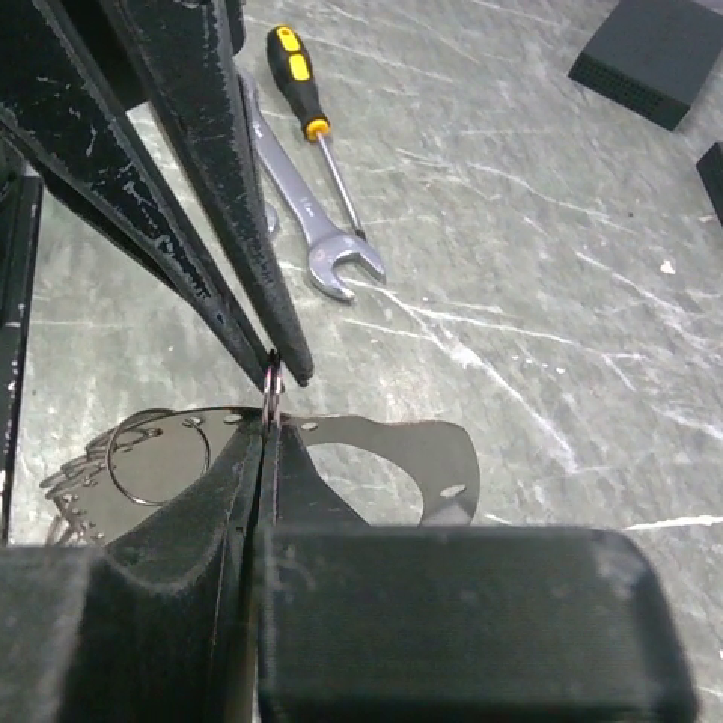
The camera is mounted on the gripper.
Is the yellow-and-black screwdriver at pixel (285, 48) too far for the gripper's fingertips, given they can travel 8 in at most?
yes

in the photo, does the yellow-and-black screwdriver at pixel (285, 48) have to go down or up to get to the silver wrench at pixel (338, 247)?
down

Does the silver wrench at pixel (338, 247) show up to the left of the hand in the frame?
no

